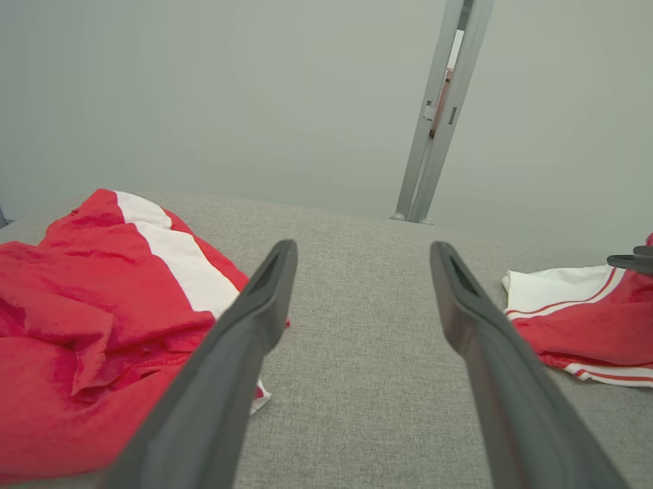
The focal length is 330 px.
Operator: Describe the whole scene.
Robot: A grey textured surface stretches back to a pale, plain wall or panel with a slanted metal post in front of it or set into it. A crumpled red cloth with a white band lies on the left, and another red and white piece with striped edging lies on the right, where a dark gripper-like tip pokes in. Two blurry grey gripper fingers reach in from the bottom of the view.
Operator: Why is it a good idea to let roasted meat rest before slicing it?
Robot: Resting helps the meat hold on to more of its juices when it is cut.
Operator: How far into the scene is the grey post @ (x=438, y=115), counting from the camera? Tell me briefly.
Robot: About 0.669 m.
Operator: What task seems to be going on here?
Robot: It looks like a robot is handling cloth or clothing, perhaps to fold it.
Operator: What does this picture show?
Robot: It shows a gripper's two grey fingers over a grey fabric surface, with red and white cloth lying on both sides.
